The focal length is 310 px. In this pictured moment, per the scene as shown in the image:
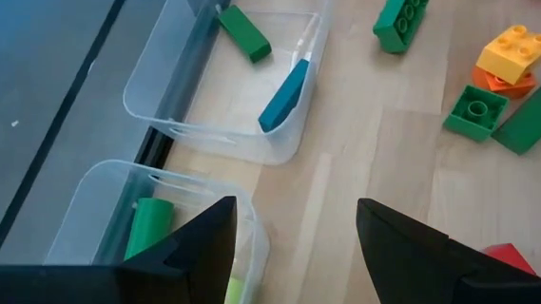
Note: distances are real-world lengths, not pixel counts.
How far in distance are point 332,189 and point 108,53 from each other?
1.797 m

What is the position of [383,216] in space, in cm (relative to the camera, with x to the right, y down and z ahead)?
(3.2, 1.8, 8.8)

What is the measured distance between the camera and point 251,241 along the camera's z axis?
26.1cm

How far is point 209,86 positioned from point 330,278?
0.222 metres

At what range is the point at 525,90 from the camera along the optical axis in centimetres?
25.2

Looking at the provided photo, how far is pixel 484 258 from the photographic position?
64mm

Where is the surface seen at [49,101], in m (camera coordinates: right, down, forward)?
(-1.204, -0.278, 1.635)

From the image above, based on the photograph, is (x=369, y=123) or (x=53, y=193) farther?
(x=53, y=193)

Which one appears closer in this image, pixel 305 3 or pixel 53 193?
pixel 305 3

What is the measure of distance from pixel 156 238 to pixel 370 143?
20.2cm

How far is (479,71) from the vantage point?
263mm

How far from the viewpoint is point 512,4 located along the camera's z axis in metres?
0.294

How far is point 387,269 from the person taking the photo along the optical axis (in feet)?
0.273

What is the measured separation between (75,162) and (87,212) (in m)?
1.454

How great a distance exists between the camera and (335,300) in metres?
0.232

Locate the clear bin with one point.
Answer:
(241,90)

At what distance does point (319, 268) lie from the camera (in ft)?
0.796

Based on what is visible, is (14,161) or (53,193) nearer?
(53,193)
